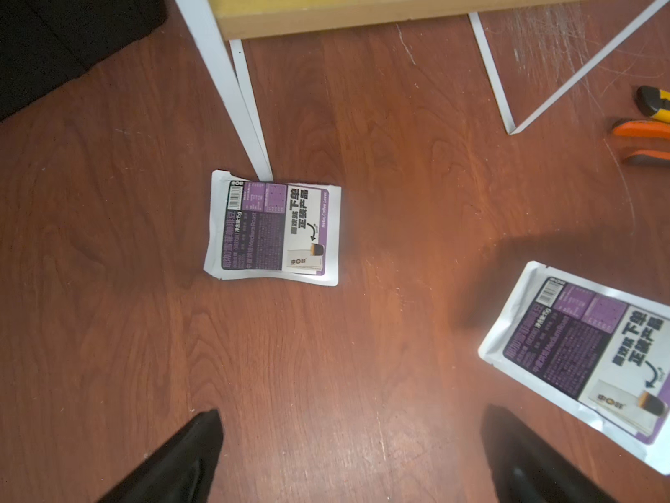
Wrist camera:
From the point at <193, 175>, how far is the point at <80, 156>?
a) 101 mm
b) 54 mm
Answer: a
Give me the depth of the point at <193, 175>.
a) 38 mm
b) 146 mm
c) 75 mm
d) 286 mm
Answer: d
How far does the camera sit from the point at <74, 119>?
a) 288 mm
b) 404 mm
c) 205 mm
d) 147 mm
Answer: a
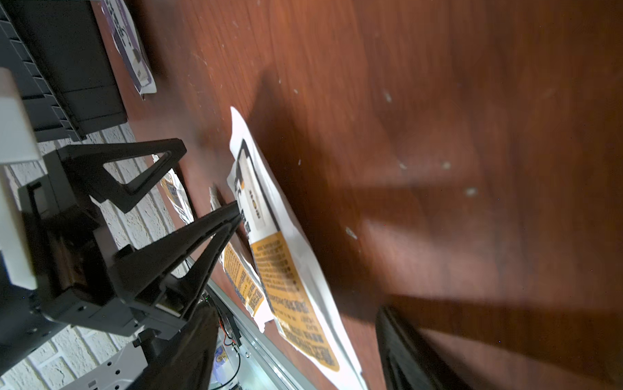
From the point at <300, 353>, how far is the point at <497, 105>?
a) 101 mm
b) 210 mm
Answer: b
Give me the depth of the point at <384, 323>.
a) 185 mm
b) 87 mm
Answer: b
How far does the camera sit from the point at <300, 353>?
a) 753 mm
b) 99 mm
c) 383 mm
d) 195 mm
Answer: d
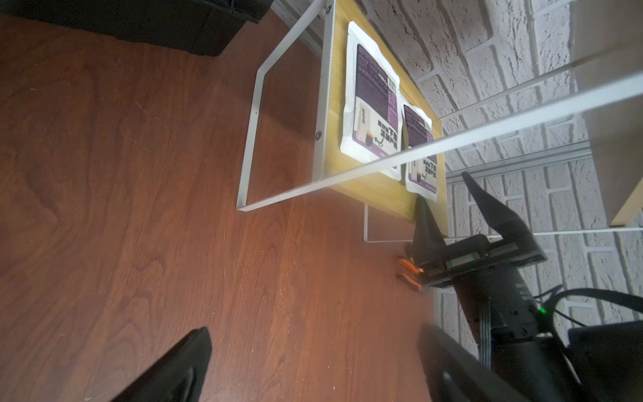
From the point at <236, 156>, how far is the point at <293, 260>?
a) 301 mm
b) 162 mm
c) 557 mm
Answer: b
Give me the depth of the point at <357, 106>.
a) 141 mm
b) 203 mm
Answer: b
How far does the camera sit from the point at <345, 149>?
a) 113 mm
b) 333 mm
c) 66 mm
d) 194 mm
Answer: d
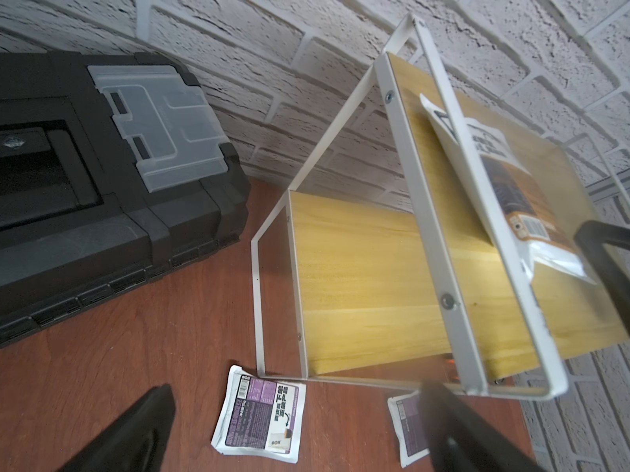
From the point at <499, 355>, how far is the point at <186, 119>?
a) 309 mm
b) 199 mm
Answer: a
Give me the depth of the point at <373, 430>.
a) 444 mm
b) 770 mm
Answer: a
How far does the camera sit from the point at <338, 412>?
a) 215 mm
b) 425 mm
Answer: b
